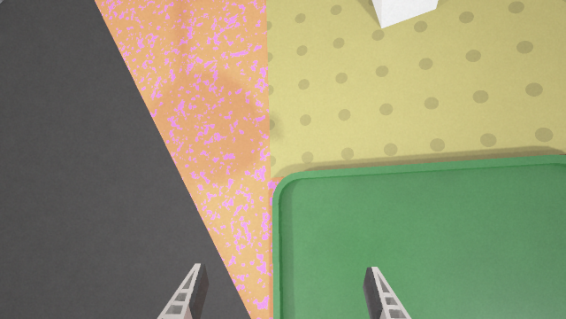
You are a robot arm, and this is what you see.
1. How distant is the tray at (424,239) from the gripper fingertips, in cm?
17.1 cm
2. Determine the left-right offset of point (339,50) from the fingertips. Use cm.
5.3 cm right
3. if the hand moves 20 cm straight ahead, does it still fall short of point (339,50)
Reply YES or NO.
YES
